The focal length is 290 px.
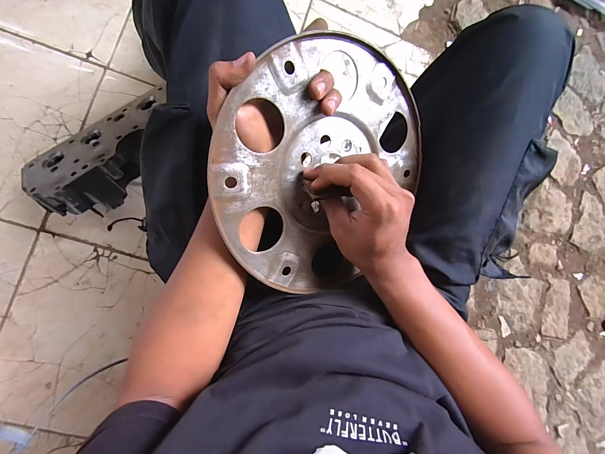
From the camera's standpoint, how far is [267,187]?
0.933 ft

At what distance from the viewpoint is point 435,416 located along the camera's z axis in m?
0.274

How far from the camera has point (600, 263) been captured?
3.120ft

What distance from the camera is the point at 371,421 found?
259 mm

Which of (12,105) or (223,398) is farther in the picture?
(12,105)

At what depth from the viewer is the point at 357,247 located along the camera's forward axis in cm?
29.2

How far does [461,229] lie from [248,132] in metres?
0.265

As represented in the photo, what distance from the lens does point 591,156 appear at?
3.109 feet

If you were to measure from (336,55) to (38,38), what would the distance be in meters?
0.773

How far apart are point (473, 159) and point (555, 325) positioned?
2.909 feet

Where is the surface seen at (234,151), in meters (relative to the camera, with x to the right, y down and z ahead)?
(-0.061, -0.067, 0.259)

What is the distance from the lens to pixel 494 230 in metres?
0.358

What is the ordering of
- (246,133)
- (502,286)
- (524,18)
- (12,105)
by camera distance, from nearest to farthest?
(246,133), (524,18), (12,105), (502,286)

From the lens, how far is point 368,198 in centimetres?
25.9

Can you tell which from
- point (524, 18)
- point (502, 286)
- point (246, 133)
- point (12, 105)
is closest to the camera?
point (246, 133)

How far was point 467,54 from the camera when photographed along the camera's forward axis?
1.102ft

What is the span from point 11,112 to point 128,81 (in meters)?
0.256

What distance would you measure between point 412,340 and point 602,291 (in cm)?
107.7

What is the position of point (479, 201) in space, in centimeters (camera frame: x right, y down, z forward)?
(20.5, -3.0, 33.6)

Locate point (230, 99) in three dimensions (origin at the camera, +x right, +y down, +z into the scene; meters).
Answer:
(-0.061, -0.106, 0.243)

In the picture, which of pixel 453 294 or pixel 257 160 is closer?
pixel 257 160

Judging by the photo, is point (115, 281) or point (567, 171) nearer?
point (115, 281)

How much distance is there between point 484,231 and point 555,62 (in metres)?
0.195
